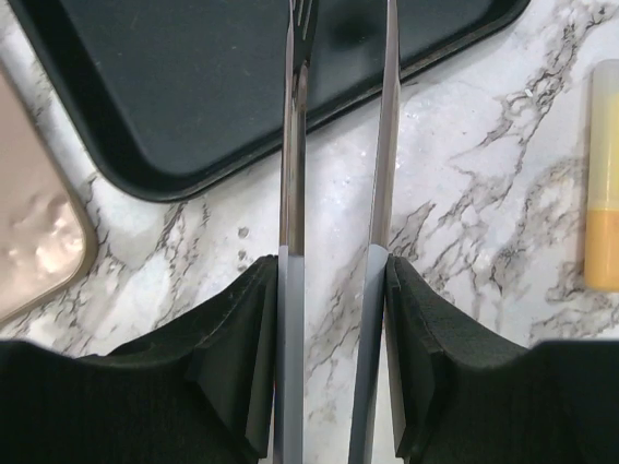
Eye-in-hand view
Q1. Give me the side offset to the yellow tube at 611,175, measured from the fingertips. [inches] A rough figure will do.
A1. right 5

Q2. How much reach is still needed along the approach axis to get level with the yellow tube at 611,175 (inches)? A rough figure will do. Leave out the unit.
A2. 3

